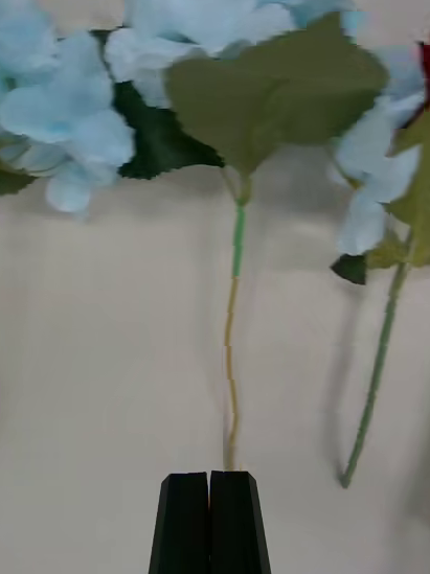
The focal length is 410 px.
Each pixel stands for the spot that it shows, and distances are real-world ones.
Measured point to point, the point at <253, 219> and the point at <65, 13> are 15.8 cm apart.
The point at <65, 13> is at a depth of 22.1 cm.
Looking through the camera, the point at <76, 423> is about 28.5 cm away.
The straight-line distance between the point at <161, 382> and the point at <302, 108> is 19.4 cm.
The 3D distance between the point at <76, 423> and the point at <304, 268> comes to 19.0 cm.
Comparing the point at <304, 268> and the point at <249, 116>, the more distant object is the point at <304, 268>.
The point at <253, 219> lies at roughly 26.0 cm from the camera.
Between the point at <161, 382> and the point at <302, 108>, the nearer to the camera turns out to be the point at <302, 108>.
